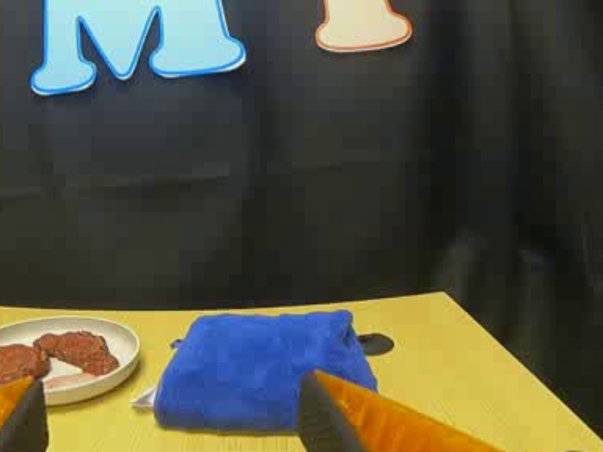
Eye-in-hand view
22 cm — is pixel (x=272, y=357) closer than that to the camera? Write 1 for yes and 0 for no. 0
Pixel (x=316, y=294) is further than pixel (x=91, y=433) by how much in centimeters? A rough figure will do. Digits only. 45
Tell me how far it is between pixel (x=316, y=294) and pixel (x=369, y=297). Use centimeters. A rough figure will do. Digits only. 9
